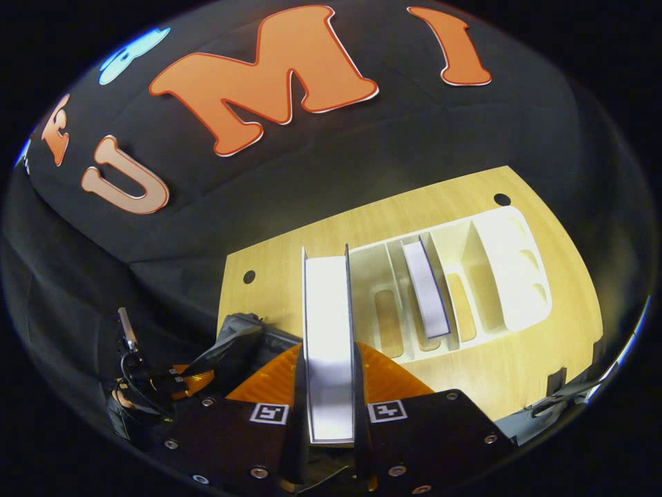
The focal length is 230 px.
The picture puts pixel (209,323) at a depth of 36.2 inches.
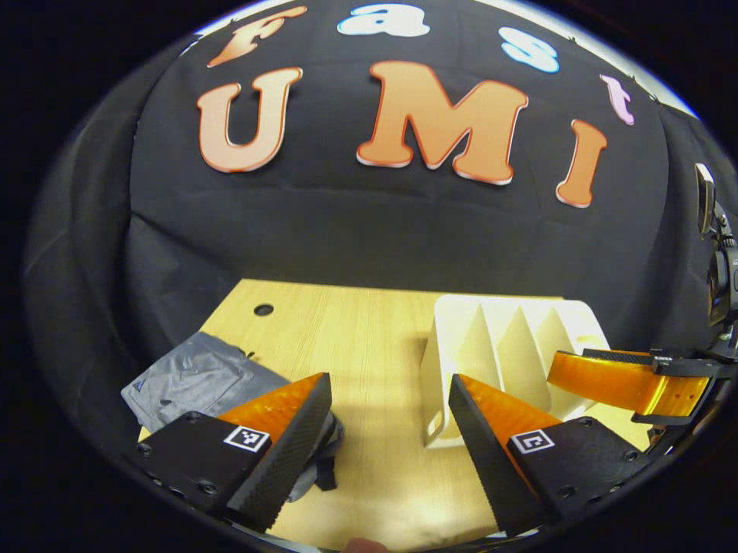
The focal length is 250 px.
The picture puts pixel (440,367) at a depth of 11.6 inches.
